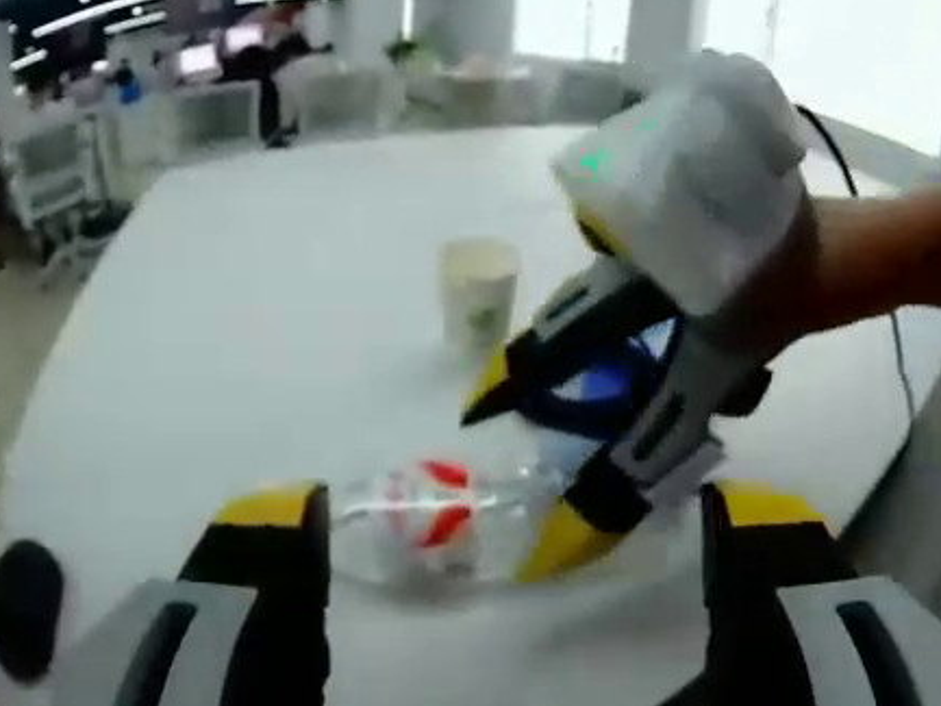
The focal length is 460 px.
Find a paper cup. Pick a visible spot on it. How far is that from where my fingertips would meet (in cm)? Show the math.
Where the fingertips would meet: at (502, 473), depth: about 12.4 cm
Paper cup: at (477, 266), depth: about 34.7 cm
Ahead = object depth - fingertip depth = 34.7 - 12.4 = 22.3 cm
Right of the fingertips: about -2.3 cm
Down from the fingertips: about -7.2 cm
Distance = sqrt(ahead^2 + right^2 + down^2) = sqrt(22.3^2 + (-2.3)^2 + (-7.2)^2) = 23.5 cm
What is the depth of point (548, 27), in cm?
372.6
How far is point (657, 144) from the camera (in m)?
0.119
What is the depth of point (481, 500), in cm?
19.7
